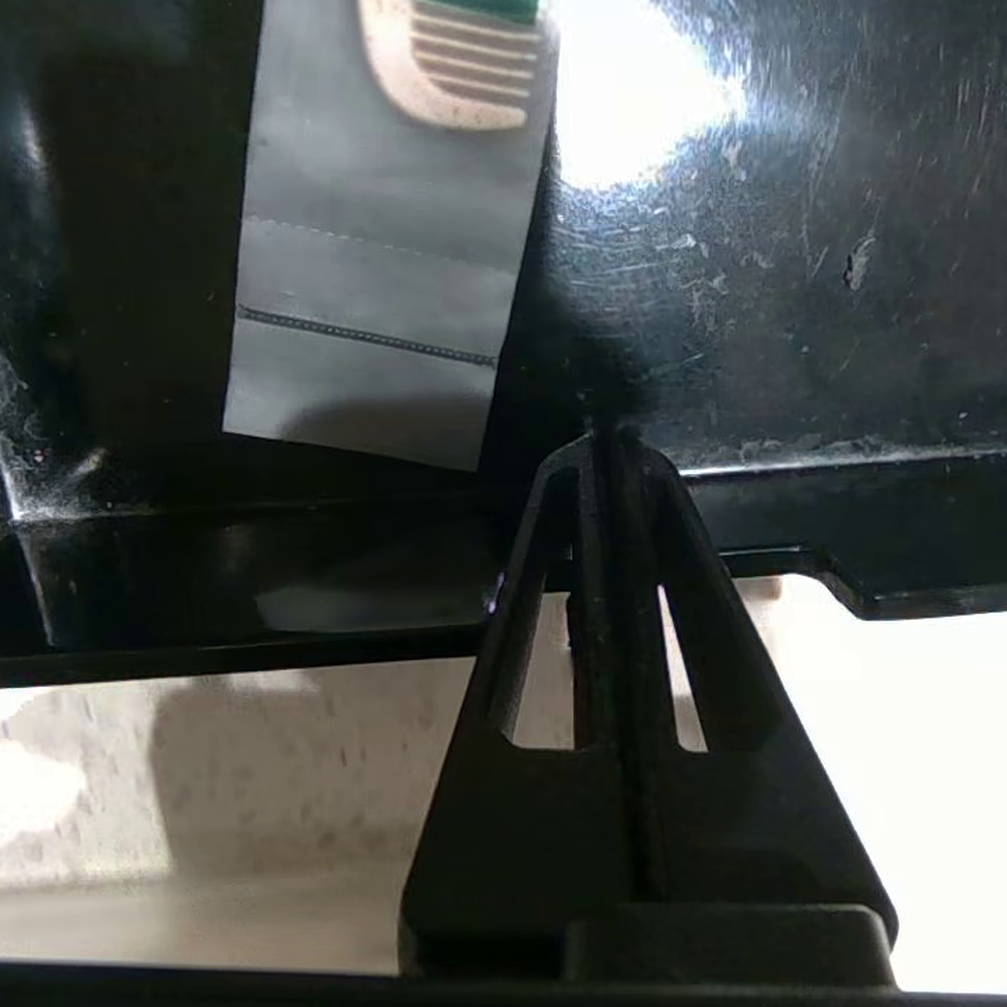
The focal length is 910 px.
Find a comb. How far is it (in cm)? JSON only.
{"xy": [458, 63], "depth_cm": 13.3}
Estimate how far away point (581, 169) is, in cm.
13.9
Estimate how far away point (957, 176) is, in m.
0.143
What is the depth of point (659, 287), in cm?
14.6
